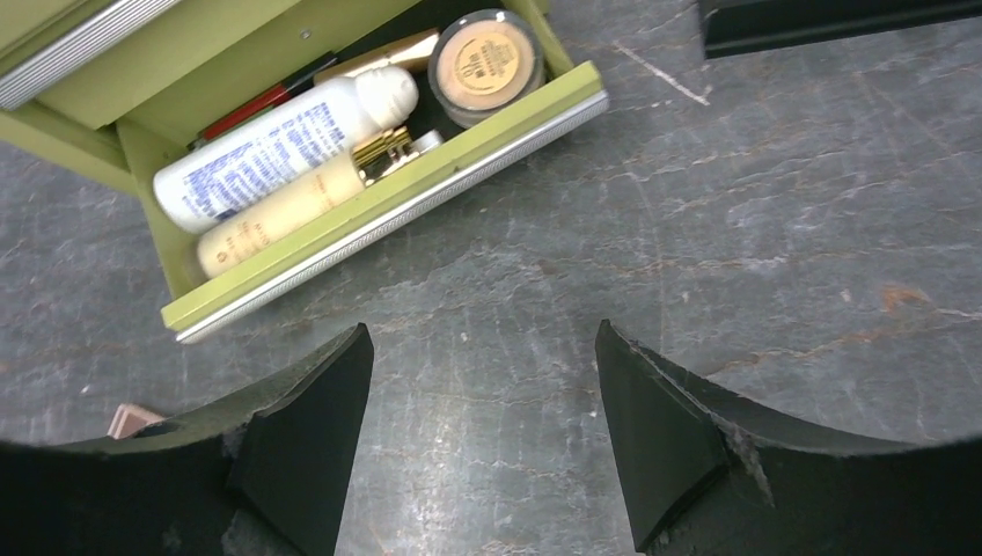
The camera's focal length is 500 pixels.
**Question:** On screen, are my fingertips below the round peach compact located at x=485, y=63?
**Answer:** yes

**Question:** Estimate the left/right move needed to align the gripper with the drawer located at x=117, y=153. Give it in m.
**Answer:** 0.208 m left

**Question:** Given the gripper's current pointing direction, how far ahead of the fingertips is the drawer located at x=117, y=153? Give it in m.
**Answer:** 0.150 m

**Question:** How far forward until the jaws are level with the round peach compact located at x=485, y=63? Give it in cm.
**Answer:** 17.8 cm

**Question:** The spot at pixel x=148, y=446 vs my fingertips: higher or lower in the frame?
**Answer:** lower

